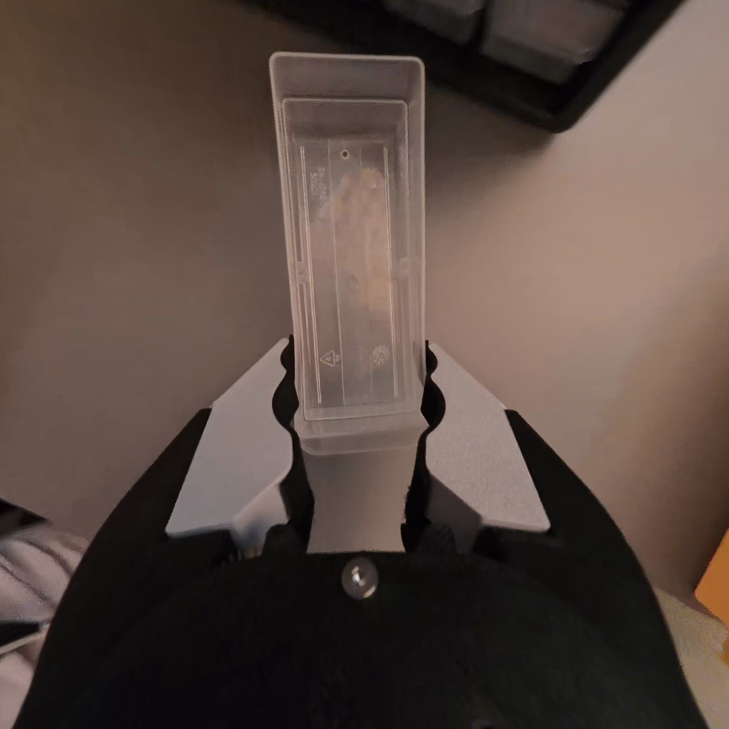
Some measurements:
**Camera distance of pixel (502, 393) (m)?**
0.200 m

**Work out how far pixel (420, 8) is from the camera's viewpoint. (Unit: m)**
0.161 m

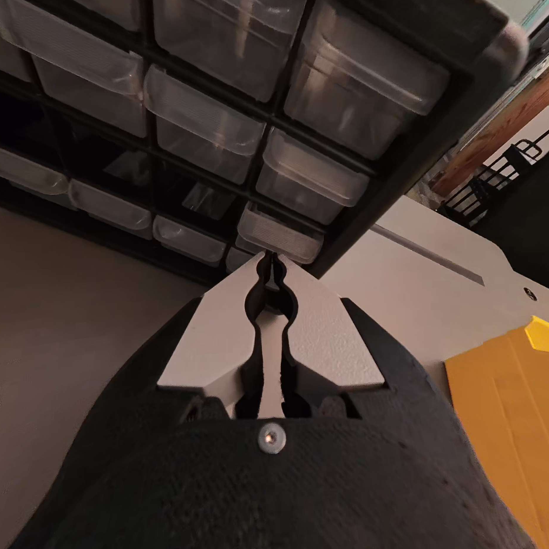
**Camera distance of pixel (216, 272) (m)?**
0.213 m

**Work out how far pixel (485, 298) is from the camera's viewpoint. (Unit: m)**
0.403 m

